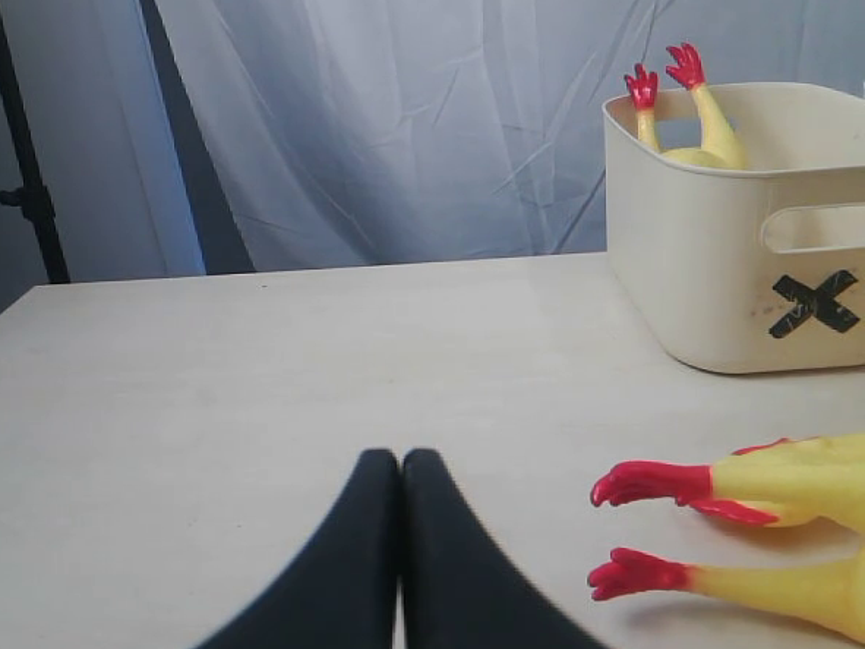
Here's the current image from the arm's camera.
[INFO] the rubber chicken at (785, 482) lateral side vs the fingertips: Right.
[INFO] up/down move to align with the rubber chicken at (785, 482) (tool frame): Down 13 centimetres.
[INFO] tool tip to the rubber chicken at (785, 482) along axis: 20 centimetres.
